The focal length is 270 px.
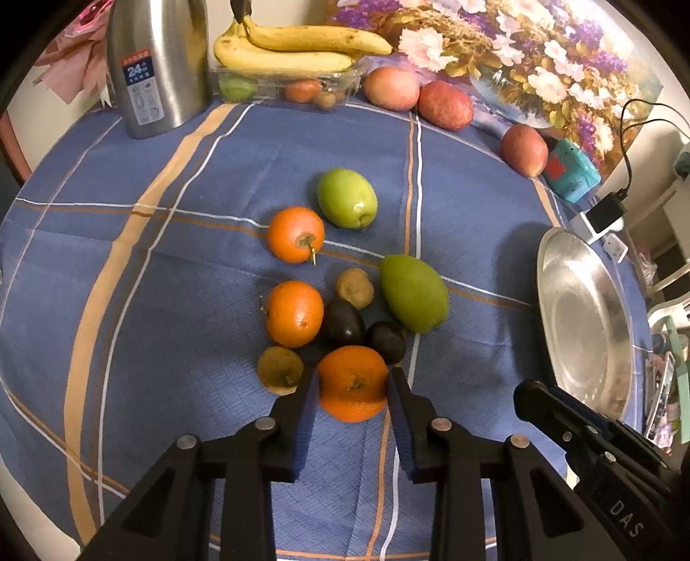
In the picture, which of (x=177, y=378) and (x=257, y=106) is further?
(x=257, y=106)

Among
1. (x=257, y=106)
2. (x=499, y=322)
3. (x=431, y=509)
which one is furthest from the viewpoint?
(x=257, y=106)

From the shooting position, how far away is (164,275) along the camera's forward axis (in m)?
0.150

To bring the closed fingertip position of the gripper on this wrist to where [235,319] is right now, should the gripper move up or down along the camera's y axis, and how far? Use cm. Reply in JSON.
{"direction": "up", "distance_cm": 2.5}

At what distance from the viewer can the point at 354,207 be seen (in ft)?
0.545

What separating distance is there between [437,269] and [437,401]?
0.319 feet

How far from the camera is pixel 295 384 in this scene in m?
0.128

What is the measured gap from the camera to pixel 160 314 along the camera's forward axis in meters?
0.141

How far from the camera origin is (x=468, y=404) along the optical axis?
16.0cm

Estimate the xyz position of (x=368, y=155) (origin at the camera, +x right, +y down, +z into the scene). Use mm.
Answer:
(19, -142, 226)

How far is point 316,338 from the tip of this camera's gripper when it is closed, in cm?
3.2

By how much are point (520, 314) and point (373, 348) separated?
5.76 inches

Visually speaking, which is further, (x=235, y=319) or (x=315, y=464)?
(x=235, y=319)

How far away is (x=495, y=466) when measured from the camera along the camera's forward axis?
0.062 metres

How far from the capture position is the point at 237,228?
17.3 cm

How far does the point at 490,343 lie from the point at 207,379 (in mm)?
196

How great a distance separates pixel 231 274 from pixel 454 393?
0.167 m

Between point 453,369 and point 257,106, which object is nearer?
point 453,369

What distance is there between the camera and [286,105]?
241 millimetres

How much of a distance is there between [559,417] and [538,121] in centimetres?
44.9

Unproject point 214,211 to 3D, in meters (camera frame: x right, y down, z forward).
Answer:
(-0.102, -0.070, 0.174)

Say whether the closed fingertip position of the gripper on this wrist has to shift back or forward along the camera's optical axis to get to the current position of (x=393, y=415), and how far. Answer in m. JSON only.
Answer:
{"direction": "back", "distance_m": 0.028}

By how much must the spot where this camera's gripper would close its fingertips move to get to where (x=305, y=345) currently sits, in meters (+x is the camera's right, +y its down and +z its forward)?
(-0.025, -0.010, 0.019)

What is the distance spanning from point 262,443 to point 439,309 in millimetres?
119

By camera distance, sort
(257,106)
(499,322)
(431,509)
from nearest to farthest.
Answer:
(431,509), (499,322), (257,106)

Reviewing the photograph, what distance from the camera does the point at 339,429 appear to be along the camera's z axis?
140 millimetres

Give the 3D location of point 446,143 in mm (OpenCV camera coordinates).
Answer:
(120, -197, 267)
